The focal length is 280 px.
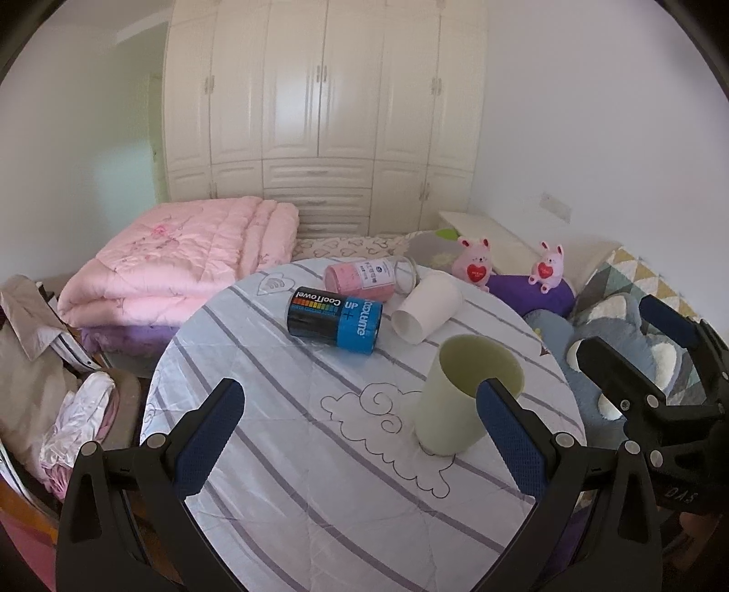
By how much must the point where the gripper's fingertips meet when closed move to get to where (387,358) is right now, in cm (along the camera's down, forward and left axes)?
(3.6, 20.7, -3.6)

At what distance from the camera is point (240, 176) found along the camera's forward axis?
174.7cm

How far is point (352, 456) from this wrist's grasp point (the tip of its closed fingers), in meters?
0.146

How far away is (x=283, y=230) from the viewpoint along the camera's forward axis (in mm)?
1260

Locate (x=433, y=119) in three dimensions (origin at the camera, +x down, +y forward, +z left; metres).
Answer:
(-1.268, 1.635, -0.531)

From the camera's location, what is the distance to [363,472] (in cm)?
21.5

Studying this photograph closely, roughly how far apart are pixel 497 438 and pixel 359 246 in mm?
1548

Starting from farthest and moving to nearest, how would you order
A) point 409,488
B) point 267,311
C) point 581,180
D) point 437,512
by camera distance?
point 581,180, point 267,311, point 409,488, point 437,512

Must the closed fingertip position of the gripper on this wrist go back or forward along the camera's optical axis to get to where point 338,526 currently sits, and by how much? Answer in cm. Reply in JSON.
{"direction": "forward", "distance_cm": 4.0}

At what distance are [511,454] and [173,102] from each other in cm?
236.3

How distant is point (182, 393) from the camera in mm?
258

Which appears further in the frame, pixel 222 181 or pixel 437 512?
pixel 222 181

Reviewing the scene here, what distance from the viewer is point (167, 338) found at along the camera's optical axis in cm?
81.9

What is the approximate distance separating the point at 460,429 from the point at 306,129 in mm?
1949

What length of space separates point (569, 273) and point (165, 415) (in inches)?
55.92

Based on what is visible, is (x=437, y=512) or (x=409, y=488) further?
(x=409, y=488)

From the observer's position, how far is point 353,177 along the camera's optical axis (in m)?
1.855

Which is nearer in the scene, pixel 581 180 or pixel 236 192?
pixel 581 180

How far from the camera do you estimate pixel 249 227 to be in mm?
1168

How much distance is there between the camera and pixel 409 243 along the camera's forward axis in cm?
142.7

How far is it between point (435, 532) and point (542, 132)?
1712mm

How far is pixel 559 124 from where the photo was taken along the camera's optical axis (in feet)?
3.075

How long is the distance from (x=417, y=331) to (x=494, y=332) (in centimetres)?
13.6

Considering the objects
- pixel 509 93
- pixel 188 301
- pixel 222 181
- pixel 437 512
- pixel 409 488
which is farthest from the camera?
pixel 222 181

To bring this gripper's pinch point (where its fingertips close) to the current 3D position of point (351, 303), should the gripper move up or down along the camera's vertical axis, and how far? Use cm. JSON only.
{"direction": "up", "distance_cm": 3.1}

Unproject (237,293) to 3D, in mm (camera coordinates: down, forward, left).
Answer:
(-11, 425, 195)

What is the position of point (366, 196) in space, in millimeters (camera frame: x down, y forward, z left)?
(-750, 1944, -61)
